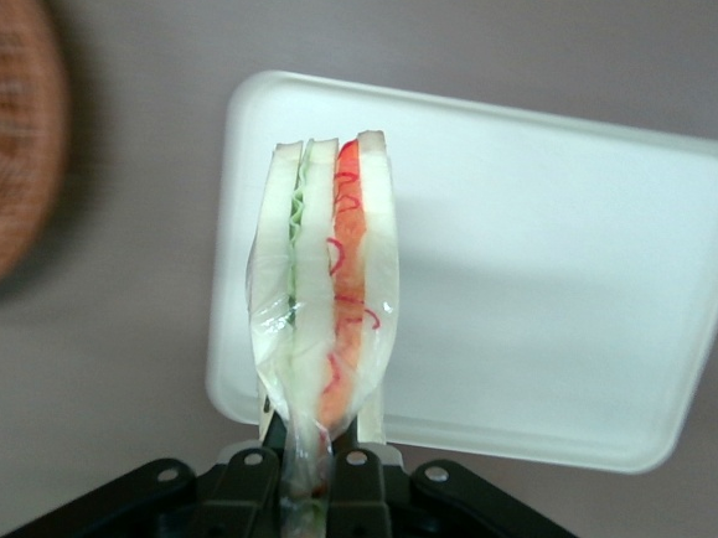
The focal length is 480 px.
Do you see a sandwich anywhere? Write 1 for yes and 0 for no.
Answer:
1
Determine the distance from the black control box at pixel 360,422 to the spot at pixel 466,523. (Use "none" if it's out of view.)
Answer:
none
